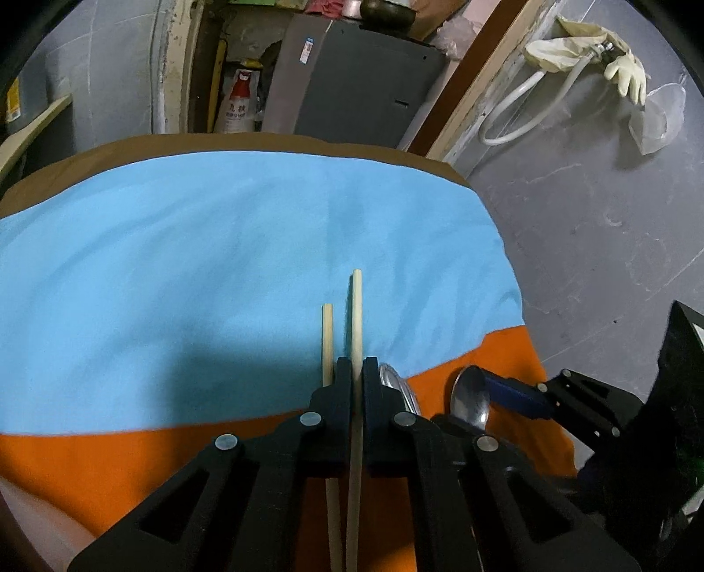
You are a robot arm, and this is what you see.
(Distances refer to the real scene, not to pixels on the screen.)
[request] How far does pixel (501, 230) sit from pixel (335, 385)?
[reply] 78.1cm
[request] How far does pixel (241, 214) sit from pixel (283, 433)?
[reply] 11.1cm
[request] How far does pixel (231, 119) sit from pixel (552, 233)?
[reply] 149.7cm
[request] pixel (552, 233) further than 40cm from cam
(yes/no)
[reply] yes
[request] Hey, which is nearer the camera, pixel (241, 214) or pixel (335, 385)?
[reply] pixel (335, 385)
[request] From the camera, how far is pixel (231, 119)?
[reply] 109.0cm
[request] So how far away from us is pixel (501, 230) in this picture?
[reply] 70.1cm
